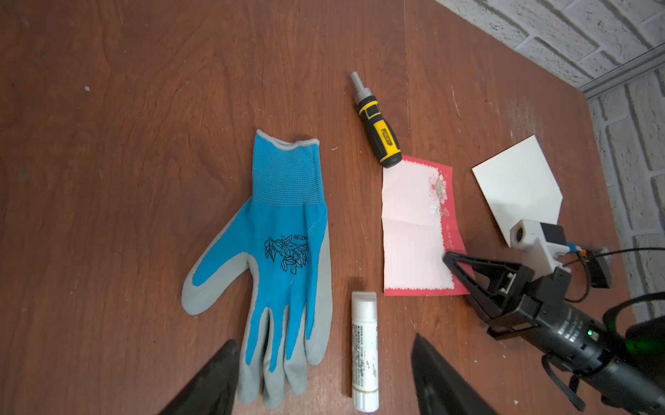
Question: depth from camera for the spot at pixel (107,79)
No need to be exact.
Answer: 20 cm.

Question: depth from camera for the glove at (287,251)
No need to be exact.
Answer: 22 cm.

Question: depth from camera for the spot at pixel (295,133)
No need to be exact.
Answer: 26 cm.

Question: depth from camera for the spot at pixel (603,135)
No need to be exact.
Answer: 60 cm.

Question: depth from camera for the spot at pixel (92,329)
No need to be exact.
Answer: 17 cm.

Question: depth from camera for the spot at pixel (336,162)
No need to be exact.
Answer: 27 cm.

